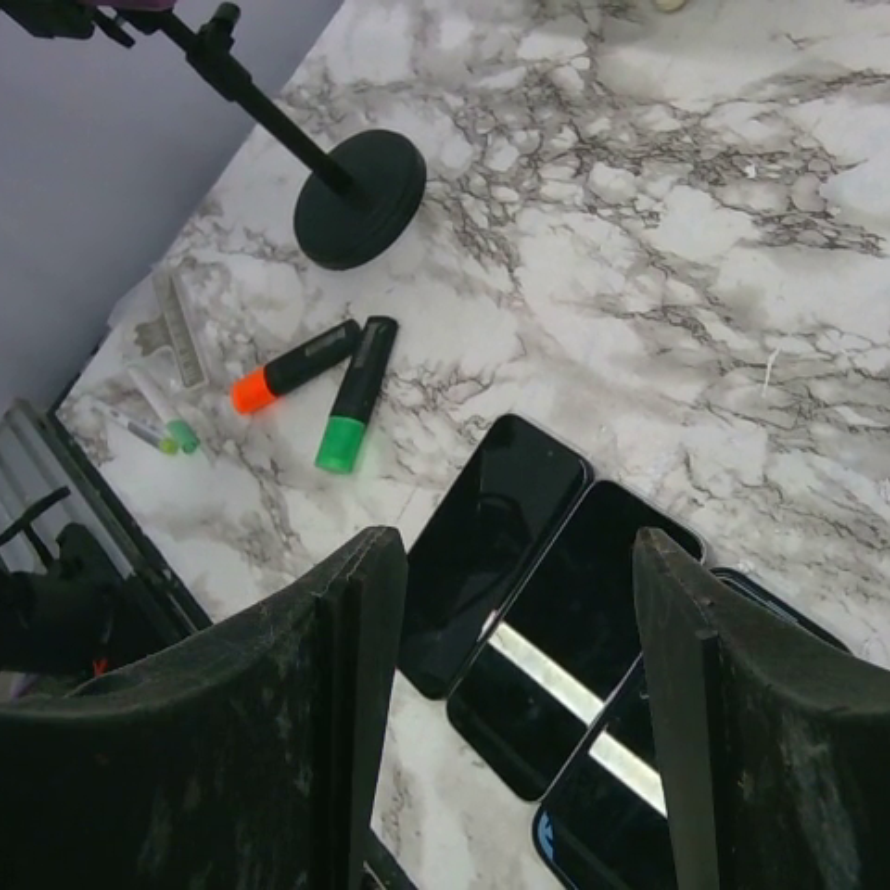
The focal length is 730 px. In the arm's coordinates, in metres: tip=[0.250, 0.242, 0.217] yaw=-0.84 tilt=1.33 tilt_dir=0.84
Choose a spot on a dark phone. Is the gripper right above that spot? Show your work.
Dark phone: pixel (601, 829)
Going straight down, the gripper lands at: (734, 668)
Offset right in the picture ≈ -0.064 m
Offset up in the picture ≈ -0.062 m
Picture right, in the arm's axes = (cos(yaw), sin(yaw)) = (cos(-0.84), sin(-0.84)) = (0.667, -0.745)
Picture up, in the arm's axes = (-sin(yaw), cos(yaw)) = (0.745, 0.667)
Move = offset right · picture right + offset up · picture up = -0.064 · (0.667, -0.745) + (-0.062) · (0.745, 0.667) = (-0.089, 0.006) m
New position = tip + move = (0.250, 0.242) + (-0.089, 0.006) = (0.161, 0.248) m
Distance to move = √((-0.089)² + 0.006²) = 0.089 m
Lined up (within 0.02 m)? 0.089 ≥ 0.02, so no
